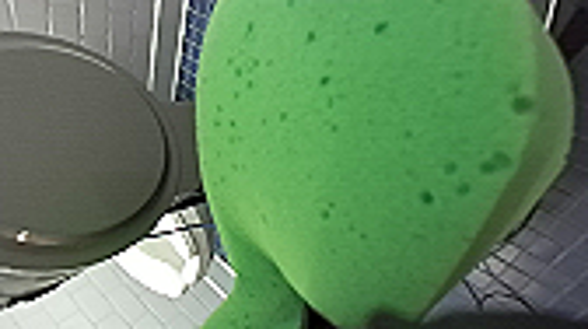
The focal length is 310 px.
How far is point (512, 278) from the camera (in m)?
0.620
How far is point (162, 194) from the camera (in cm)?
18.9
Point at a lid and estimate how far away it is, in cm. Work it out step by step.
Location: (85, 145)
Endpoints: (87, 50), (87, 260)
Size in pixels = 260 - 50 = 210 px
Actual size ≈ 12.0 cm
Distance from the camera = focal length · actual size / size in pixels = 310 · 12.0 / 210 = 17.7 cm
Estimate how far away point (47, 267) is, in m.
0.148
